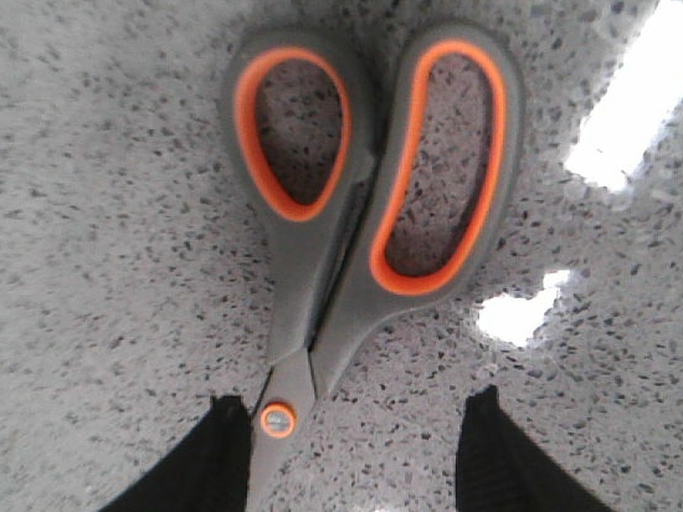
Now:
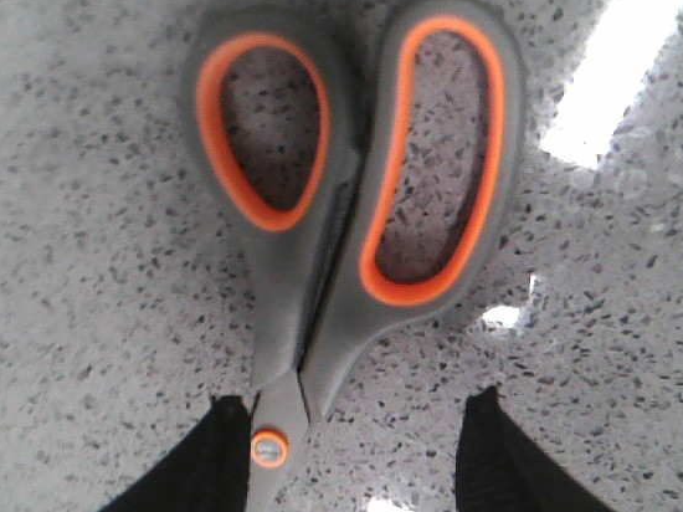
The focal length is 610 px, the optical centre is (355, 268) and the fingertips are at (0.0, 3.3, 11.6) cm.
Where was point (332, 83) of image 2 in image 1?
[354, 93]
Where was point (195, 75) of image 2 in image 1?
[235, 80]
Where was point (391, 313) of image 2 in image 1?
[396, 302]
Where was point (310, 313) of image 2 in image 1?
[323, 298]
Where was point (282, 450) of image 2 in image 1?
[290, 422]
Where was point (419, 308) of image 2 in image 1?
[421, 298]
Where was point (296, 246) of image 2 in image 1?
[314, 236]
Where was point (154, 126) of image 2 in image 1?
[195, 123]
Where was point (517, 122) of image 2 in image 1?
[516, 136]
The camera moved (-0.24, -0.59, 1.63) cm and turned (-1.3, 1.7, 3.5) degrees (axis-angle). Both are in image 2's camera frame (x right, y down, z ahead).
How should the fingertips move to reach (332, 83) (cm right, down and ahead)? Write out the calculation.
In image 1: (354, 93)
Lens distortion: small
With the camera's turn undone = (354, 93) rotated by (1.3, -1.7, -3.5) degrees = (325, 79)
Disparity in x = 325 - 332 = -7 px, too small to triangulate
Depth ≈ 13.5 cm
Right of the camera = (x - centre x) · depth / focal length = (332 - 355) · 13.5 / 610 = -0.5 cm
Down from the camera = (y - centre y) · depth / focal length = (83 - 268) · 13.5 / 610 = -4.1 cm
From the fingertips = (right, down, depth) - fingertips = (-0.5, -4.1, 13.5) - (0.0, 3.3, 11.6) = (-0.5, -7.4, 1.9) cm
Would closing now pinch that exact spot? no
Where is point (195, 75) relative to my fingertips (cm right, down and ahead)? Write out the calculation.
In image 1: (235, 80)
Lens distortion: small
With the camera's turn undone = (235, 80) rotated by (1.3, -1.7, -3.5) degrees = (203, 72)
Disparity in x = 203 - 195 = 8 px, too small to triangulate
Depth ≈ 13.8 cm
Right of the camera = (x - centre x) · depth / focal length = (195 - 355) · 13.8 / 610 = -3.6 cm
Down from the camera = (y - centre y) · depth / focal length = (75 - 268) · 13.8 / 610 = -4.4 cm
From the fingertips = (right, down, depth) - fingertips = (-3.6, -4.4, 13.8) - (0.0, 3.3, 11.6) = (-3.6, -7.7, 2.2) cm
Would closing now pinch that exact spot? no
